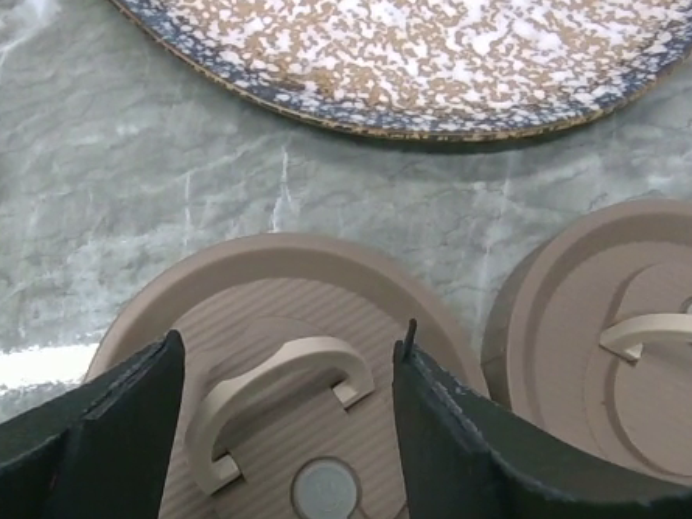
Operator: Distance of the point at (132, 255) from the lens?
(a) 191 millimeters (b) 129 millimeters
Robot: a
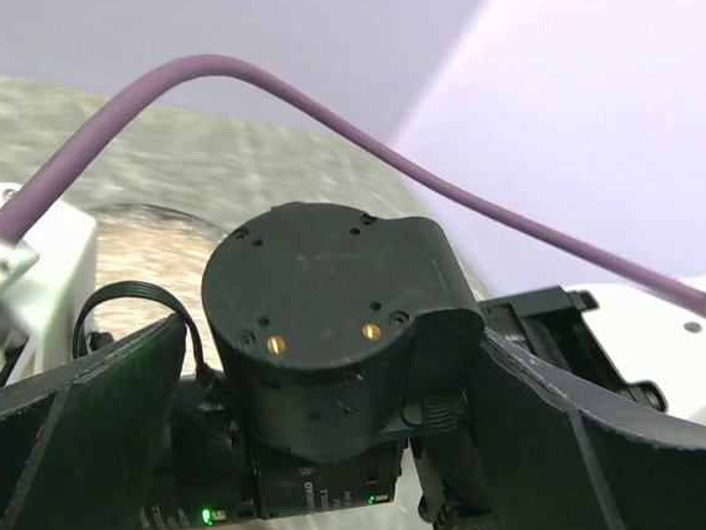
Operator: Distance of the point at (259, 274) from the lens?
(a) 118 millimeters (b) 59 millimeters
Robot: a
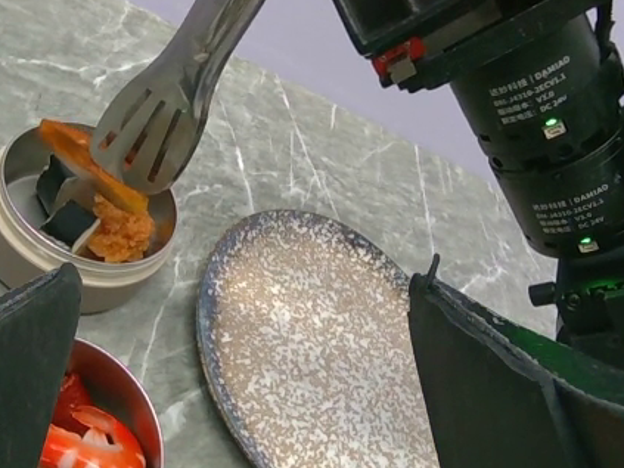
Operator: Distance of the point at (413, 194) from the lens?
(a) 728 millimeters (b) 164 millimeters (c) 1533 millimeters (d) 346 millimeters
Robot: a
